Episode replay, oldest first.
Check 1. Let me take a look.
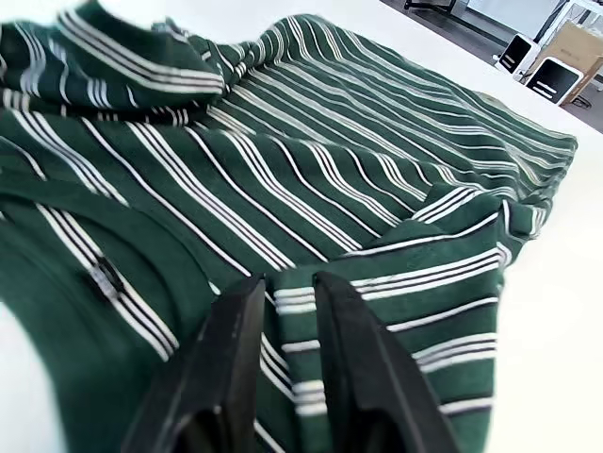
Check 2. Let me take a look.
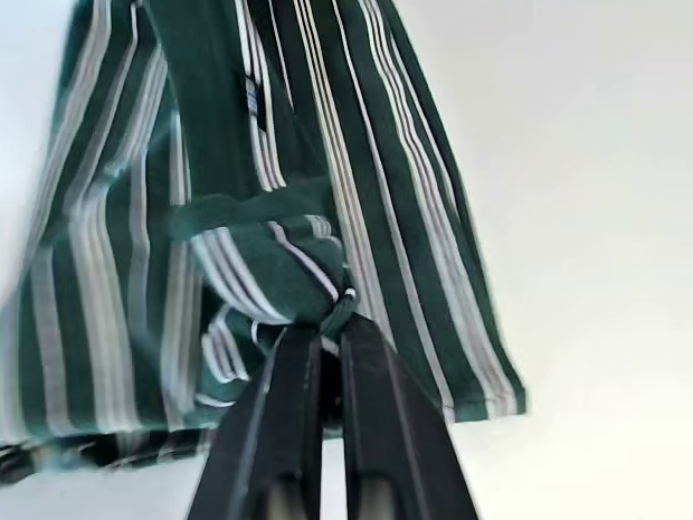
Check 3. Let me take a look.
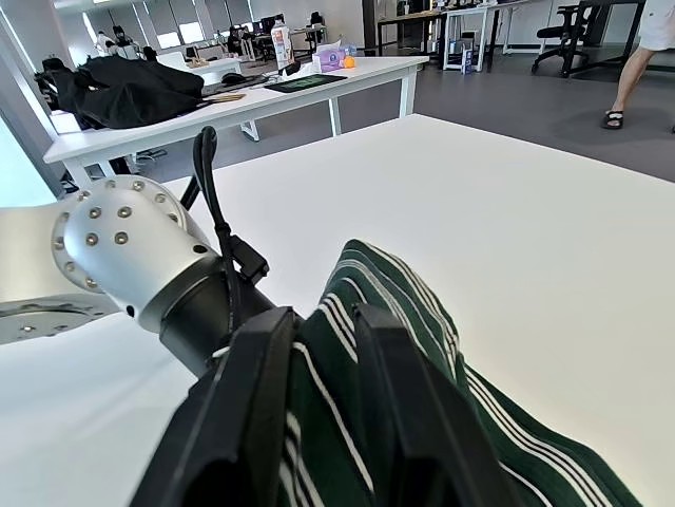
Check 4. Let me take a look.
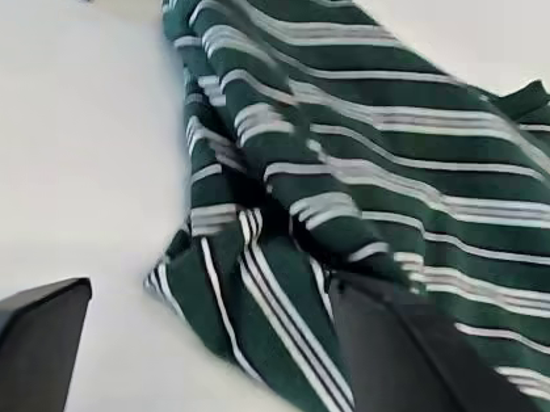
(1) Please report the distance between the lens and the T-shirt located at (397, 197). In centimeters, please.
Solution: 18.1
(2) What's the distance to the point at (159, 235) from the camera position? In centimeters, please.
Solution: 14.5
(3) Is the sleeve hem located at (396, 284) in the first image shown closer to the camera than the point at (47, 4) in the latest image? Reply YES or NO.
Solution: YES
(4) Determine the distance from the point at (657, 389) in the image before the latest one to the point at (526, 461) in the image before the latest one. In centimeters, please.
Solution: 8.8
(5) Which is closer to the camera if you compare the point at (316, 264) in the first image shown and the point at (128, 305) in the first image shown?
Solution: point at (128, 305) in the first image shown
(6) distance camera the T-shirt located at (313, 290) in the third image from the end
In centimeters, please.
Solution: 8.4
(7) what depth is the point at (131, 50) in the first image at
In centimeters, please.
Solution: 13.9
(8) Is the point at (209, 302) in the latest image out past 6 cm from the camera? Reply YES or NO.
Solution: YES
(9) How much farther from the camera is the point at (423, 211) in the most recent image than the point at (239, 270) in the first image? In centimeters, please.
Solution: 5.2
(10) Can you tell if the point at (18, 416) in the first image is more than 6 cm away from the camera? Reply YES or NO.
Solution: YES
